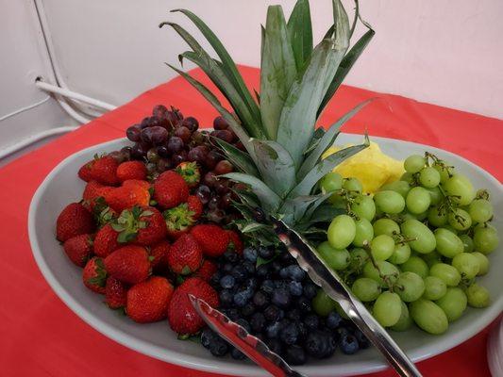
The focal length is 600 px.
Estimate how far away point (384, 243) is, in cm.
48.3
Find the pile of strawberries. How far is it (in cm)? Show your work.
Position in the image: (144, 240)
Opposite edges: (82, 167), (203, 323)
Span in the image = √((203 − 82)² + (323 − 167)²) = 197 px
Real span ≈ 17.3 cm
Depth = focal length × real span ÷ span in the image = 600 × 17.3 ÷ 197 = 52.7 cm
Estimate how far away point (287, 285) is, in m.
0.484
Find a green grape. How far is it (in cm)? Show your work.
Position in the image: (428, 316)
Opposite edges: (411, 303), (445, 330)
Span in the image = √((445 − 411)² + (330 − 303)²) = 43 px
Real span ≈ 3.5 cm
Depth = focal length × real span ÷ span in the image = 600 × 3.5 ÷ 43 = 48.8 cm
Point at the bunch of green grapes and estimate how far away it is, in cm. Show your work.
Position in the image: (411, 245)
Opposite edges: (321, 185), (489, 296)
Span in the image = √((489 − 321)² + (296 − 185)²) = 201 px
Real span ≈ 17.1 cm
Depth = focal length × real span ÷ span in the image = 600 × 17.1 ÷ 201 = 51.0 cm
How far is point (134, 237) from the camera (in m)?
0.503
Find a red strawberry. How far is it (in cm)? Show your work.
Position in the image: (185, 308)
Opposite edges: (176, 332), (203, 280)
Span in the image = √((203 − 176)² + (332 − 280)²) = 59 px
Real span ≈ 4.8 cm
Depth = focal length × real span ÷ span in the image = 600 × 4.8 ÷ 59 = 48.8 cm
